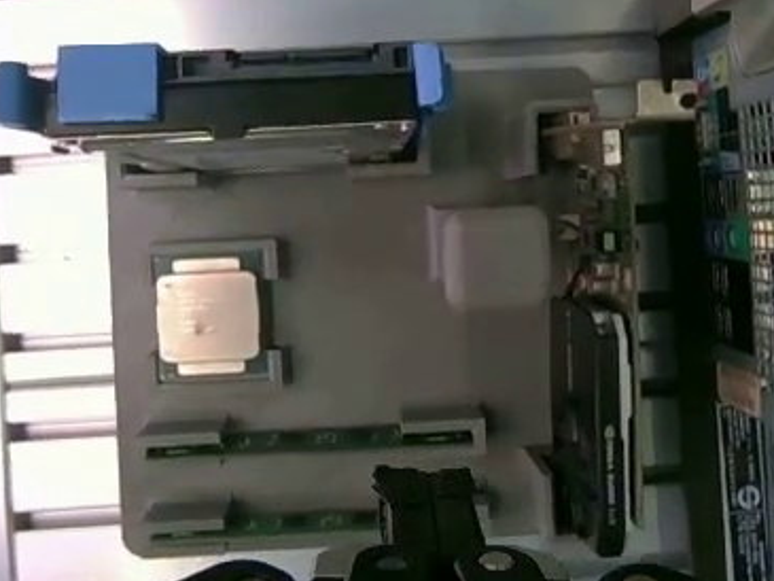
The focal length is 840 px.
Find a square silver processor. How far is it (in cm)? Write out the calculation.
Pixel: (208, 295)
Edge pixels: (207, 259), (207, 374)
Apparent size = 374 - 259 = 115 px
Actual size ≈ 4.8 cm
Depth = focal length × actual size / apparent size = 840 × 4.8 / 115 = 35.1 cm
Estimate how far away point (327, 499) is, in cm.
36.4
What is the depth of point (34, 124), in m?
0.218
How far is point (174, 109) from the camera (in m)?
0.221
